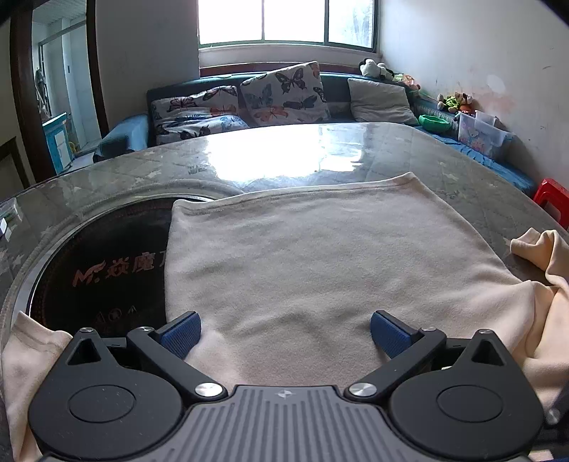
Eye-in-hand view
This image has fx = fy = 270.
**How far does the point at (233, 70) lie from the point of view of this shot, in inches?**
72.1 inches

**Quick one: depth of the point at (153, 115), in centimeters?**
144.4 centimeters

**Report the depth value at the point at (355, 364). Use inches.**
5.3 inches

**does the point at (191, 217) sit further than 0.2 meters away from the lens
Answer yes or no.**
yes

